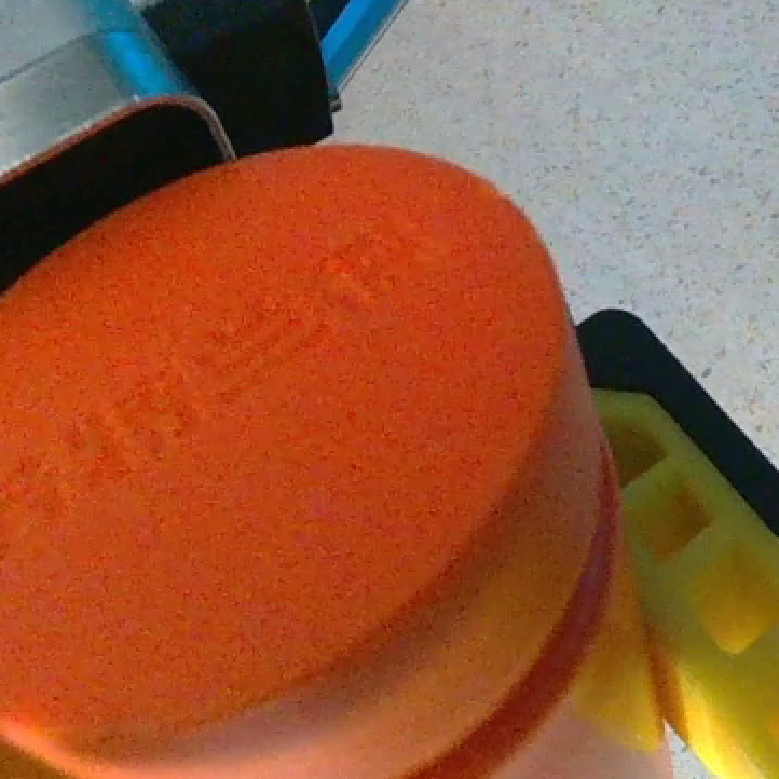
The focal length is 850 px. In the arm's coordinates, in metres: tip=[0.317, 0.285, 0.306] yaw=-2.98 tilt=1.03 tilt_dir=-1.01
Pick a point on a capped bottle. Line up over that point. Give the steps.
Capped bottle: at (247, 497)
Going straight down, the gripper lands at: (475, 665)
Error right in the picture ~ 0.017 m (as if seen from straight overhead; perspective puts the point's pixel left of the landing spot)
Error up in the picture ~ 0.004 m
Picture right, in the arm's axes = (cos(yaw), sin(yaw)) = (cos(-2.98), sin(-2.98)) = (-0.987, -0.161)
Picture up, in the arm's axes = (-sin(yaw), cos(yaw)) = (0.161, -0.987)
Move = error right * picture right + error up * picture up = 0.017 * (-0.987, -0.161) + 0.004 * (0.161, -0.987) = (-0.016, -0.007) m
Goal = tip + move = (0.317, 0.285) + (-0.016, -0.007) = (0.301, 0.278) m
Length of the move = sqrt((-0.016)**2 + (-0.007)**2) = 0.017 m
Already lined up (within 0.02 m)? 0.017 < 0.02, so yes
